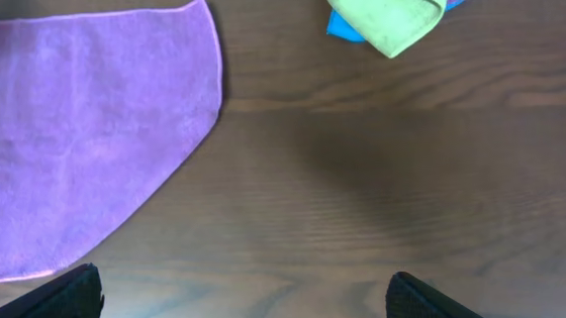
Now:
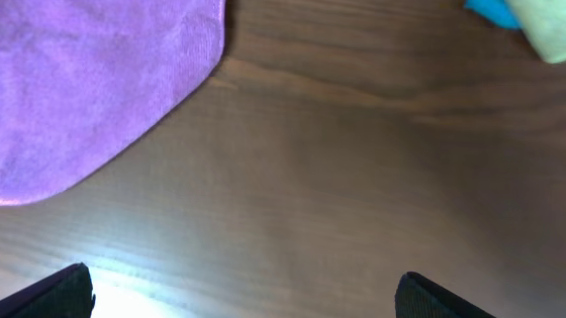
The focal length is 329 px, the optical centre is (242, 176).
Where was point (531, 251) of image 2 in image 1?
[419, 184]
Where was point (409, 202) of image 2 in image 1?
[324, 168]
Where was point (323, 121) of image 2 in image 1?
[249, 125]
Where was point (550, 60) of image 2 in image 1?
[390, 56]
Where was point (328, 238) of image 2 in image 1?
[271, 206]
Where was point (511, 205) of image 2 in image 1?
[396, 155]
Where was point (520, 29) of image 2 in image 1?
[366, 41]
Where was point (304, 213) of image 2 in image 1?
[249, 192]
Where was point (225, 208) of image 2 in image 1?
[189, 200]
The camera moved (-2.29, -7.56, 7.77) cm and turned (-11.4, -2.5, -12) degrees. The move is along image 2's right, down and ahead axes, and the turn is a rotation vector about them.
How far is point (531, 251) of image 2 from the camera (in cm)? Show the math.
Same point in image 1: (419, 184)
Lens distortion: small
Corrected for the turn = (419, 184) rotated by (11.4, 2.5, 12) degrees = (440, 157)
Disparity in y = 157 - 251 = -94 px
Pixels from centre = 157 - 176 = -19 px
Depth = (focal length * move down - pixels from centre * move ahead) / disparity = (329 * (-7.56) - (-19) * 7.77) / (-94) = (-2487.24 - (-147.63)) / (-94) = -2339.61 / (-94) = 24.9 cm
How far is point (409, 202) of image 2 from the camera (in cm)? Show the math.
Same point in image 1: (324, 168)
Lens distortion: small
Corrected for the turn = (324, 168) rotated by (11.4, 2.5, 12) degrees = (348, 121)
Disparity in y = 121 - 202 = -81 px
Pixels from centre = 121 - 176 = -55 px
Depth = (focal length * move down - pixels from centre * move ahead) / disparity = (329 * (-7.56) - (-55) * 7.77) / (-81) = (-2487.24 - (-427.35)) / (-81) = -2059.89 / (-81) = 25.4 cm
